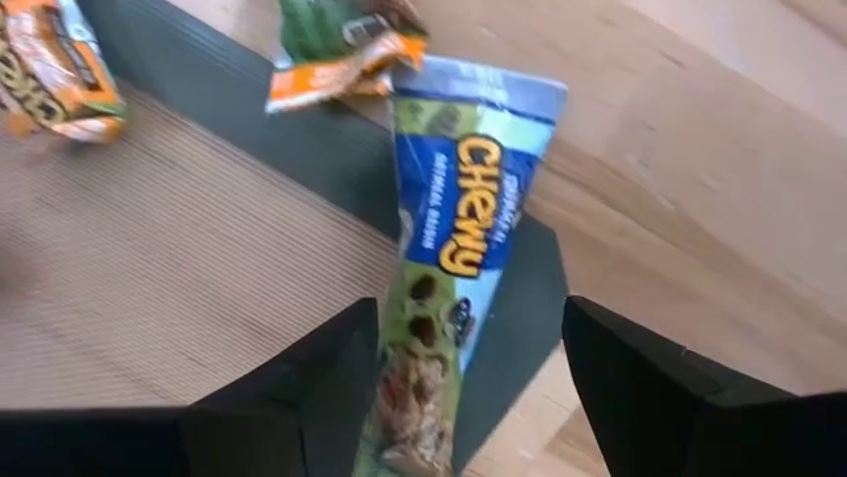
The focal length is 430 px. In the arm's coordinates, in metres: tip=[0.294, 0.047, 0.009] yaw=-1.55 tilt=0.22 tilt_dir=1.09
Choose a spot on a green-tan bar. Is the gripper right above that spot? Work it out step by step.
Green-tan bar: pixel (347, 51)
Where the gripper would land: (470, 314)
Error right in the picture ≈ -0.030 m
Error up in the picture ≈ 0.063 m
Picture right, in the arm's axes = (cos(yaw), sin(yaw)) = (cos(-1.55), sin(-1.55)) = (0.021, -1.000)
Picture up, in the arm's axes = (-sin(yaw), cos(yaw)) = (1.000, 0.021)
Move = error right × picture right + error up × picture up = -0.030 × (0.021, -1.000) + 0.063 × (1.000, 0.021) = (0.062, 0.031) m
Goal = tip + move = (0.294, 0.047) + (0.062, 0.031) = (0.356, 0.078) m
Length of the move = √(0.062² + 0.031²) = 0.069 m
Lined up (within 0.02 m)? 0.069 ≥ 0.02, so no
